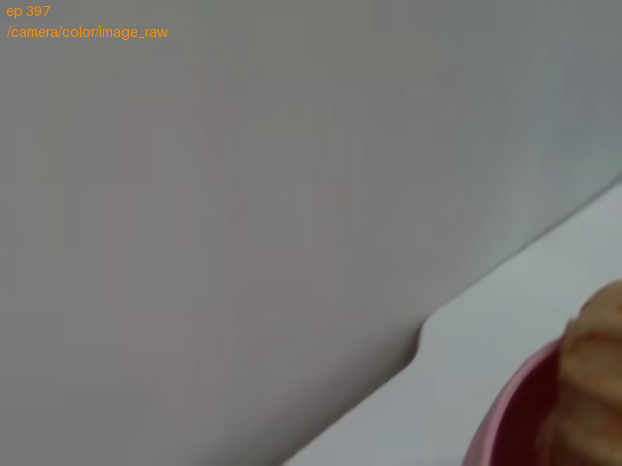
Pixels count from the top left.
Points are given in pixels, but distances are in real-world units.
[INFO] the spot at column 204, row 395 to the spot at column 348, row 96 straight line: 180 millimeters
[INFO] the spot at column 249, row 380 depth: 347 millimeters
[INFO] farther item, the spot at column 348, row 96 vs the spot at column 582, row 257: The spot at column 582, row 257
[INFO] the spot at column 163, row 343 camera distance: 291 millimeters
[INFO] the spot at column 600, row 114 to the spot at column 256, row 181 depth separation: 248 millimeters
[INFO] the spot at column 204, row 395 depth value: 326 millimeters
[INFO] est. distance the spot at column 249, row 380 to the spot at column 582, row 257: 333 millimeters
